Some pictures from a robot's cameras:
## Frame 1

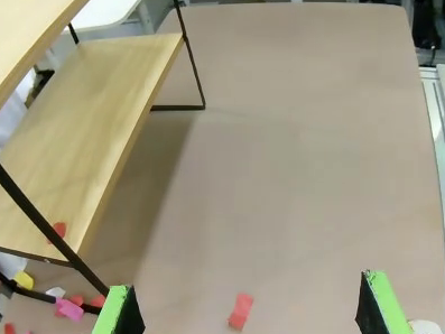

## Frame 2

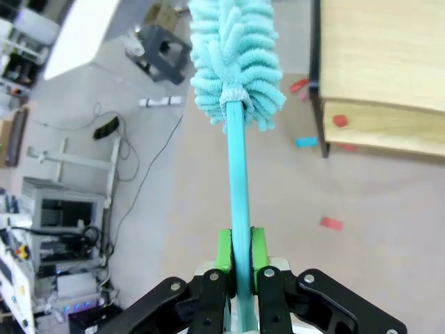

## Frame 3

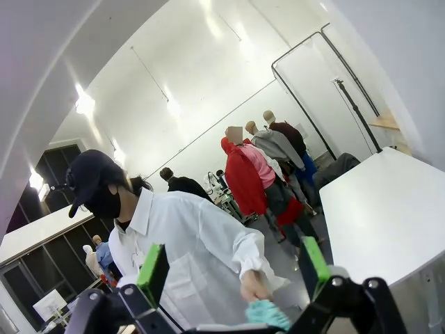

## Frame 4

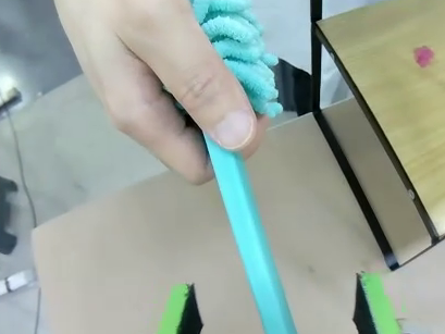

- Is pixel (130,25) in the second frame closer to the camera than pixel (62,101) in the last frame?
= no
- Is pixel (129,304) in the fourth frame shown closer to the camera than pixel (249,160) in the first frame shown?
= yes
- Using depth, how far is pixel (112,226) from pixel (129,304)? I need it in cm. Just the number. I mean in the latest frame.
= 9.6
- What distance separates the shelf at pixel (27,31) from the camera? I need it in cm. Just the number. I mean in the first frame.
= 32.4
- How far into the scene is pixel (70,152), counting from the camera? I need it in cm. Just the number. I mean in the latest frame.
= 163.3
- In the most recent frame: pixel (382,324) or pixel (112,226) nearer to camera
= pixel (382,324)
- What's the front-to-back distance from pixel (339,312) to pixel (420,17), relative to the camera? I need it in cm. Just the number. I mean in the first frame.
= 162.4
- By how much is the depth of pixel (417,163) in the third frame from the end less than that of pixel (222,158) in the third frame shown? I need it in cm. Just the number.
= 550.9
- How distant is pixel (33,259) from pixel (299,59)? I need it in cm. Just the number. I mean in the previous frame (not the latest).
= 752.3
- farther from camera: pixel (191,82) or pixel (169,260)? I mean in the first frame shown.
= pixel (191,82)
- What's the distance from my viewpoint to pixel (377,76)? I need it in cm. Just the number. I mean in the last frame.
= 28.0
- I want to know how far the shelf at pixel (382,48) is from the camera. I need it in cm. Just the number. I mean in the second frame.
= 19.6
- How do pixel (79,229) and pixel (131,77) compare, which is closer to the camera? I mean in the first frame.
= pixel (79,229)
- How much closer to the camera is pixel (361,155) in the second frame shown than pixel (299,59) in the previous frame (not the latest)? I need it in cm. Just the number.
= 284.8
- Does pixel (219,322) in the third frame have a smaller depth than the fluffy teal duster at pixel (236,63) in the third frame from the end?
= no
